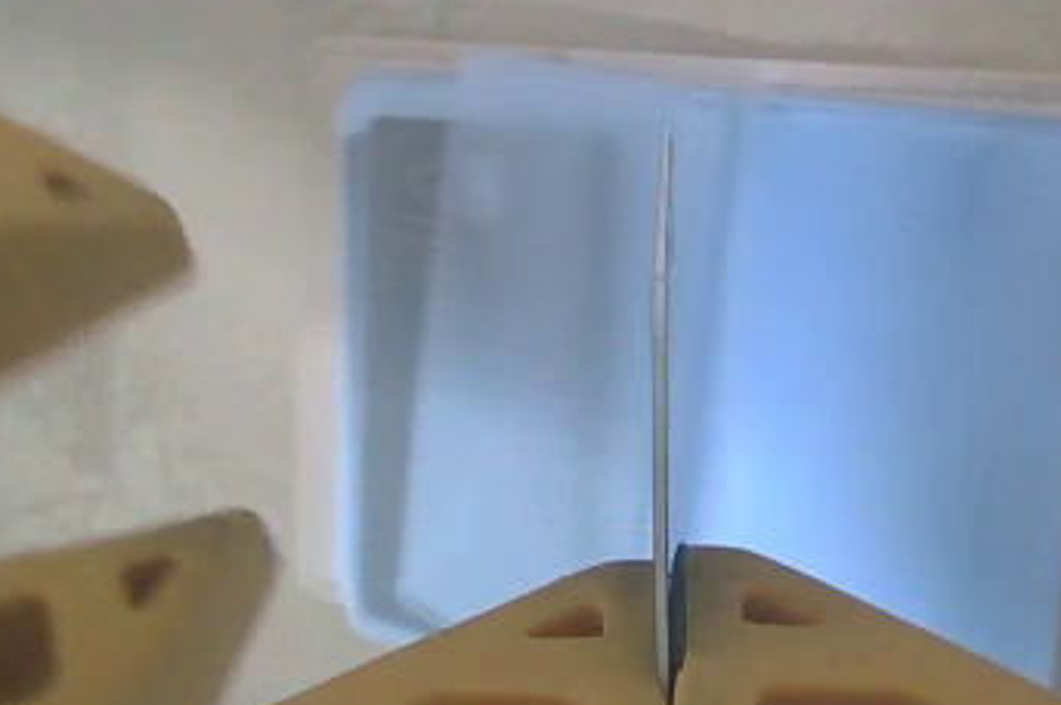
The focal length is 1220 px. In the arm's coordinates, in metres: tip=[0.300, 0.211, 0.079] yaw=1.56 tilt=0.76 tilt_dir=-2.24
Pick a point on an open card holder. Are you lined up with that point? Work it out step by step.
Open card holder: at (926, 338)
Going straight down, the gripper lands at: (1018, 439)
Error right in the image ≈ -0.012 m
Error up in the image ≈ 0.011 m
Image right, in the arm's axes = (cos(yaw), sin(yaw)) = (cos(1.56), sin(1.56)) = (0.011, 1.000)
Image up, in the arm's axes = (-sin(yaw), cos(yaw)) = (-1.000, 0.011)
Move = error right × image right + error up × image up = -0.012 × (0.011, 1.000) + 0.011 × (-1.000, 0.011) = (-0.011, -0.012) m
Target = tip + move = (0.300, 0.211) + (-0.011, -0.012) = (0.289, 0.199) m
Distance to move = √((-0.011)² + (-0.012)²) = 0.016 m
Lined up (within 0.02 m)? 0.016 < 0.02, so yes
